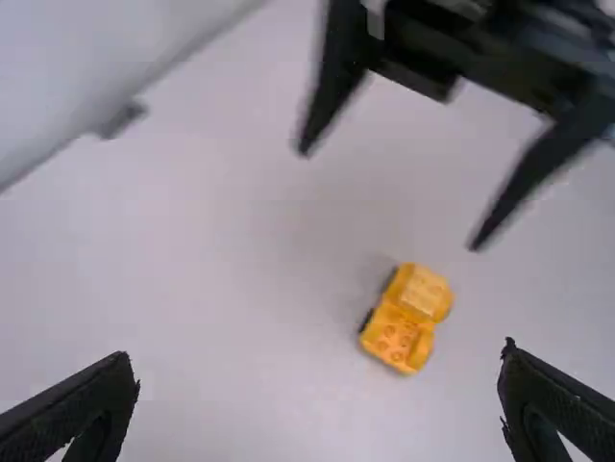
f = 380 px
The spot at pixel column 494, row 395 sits 33.2 centimetres from the camera.
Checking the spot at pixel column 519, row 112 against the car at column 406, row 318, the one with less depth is the car at column 406, row 318.
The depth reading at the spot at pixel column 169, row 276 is 34.9 centimetres.
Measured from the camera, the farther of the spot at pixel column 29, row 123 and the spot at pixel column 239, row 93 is the spot at pixel column 239, row 93.
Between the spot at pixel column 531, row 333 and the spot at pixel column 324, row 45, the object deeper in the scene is the spot at pixel column 531, row 333.
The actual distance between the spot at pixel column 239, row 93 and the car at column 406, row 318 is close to 33.9 centimetres.
